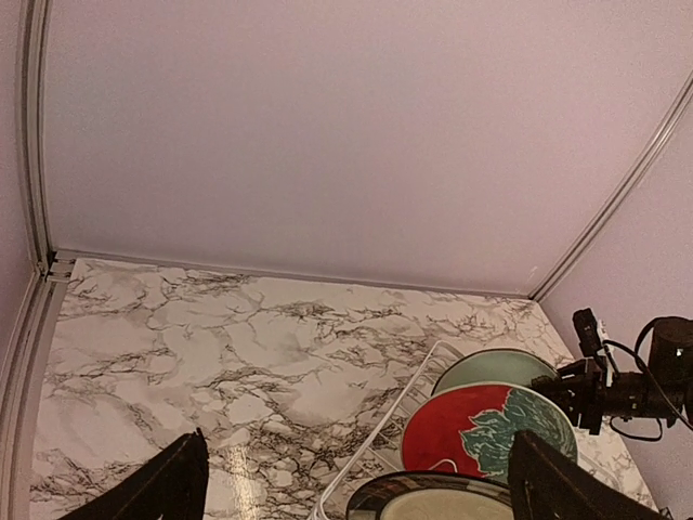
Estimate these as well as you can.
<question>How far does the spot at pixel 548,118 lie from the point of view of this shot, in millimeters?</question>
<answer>568 mm.</answer>
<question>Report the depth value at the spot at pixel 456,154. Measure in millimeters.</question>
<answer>577 mm.</answer>
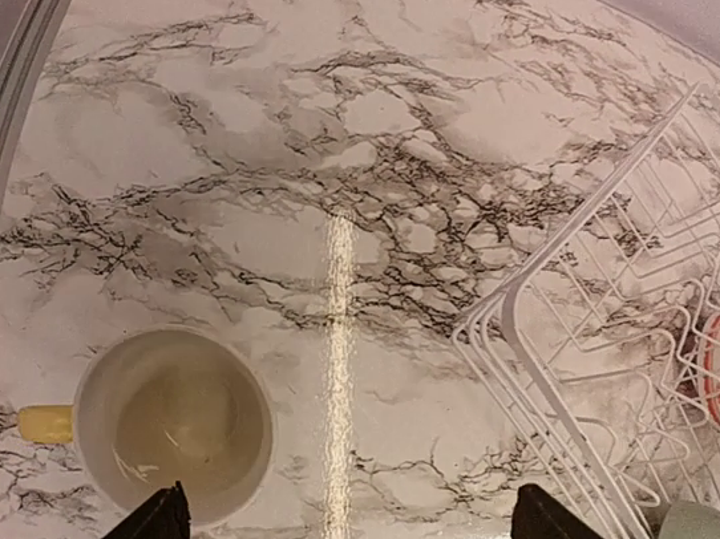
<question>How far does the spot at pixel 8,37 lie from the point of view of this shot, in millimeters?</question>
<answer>294 mm.</answer>
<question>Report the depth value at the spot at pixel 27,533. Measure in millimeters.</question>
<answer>195 mm.</answer>
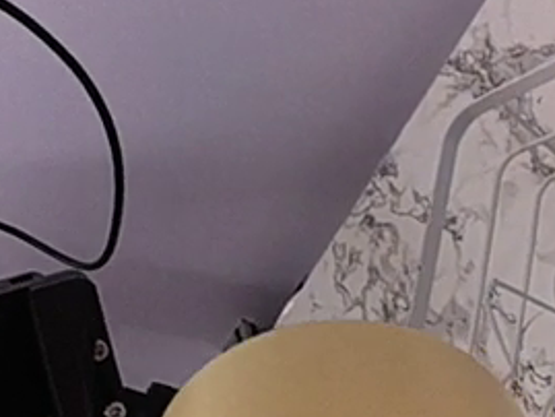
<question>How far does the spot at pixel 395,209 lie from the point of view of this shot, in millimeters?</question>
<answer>624 mm.</answer>
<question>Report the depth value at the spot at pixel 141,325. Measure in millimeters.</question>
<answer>794 mm.</answer>
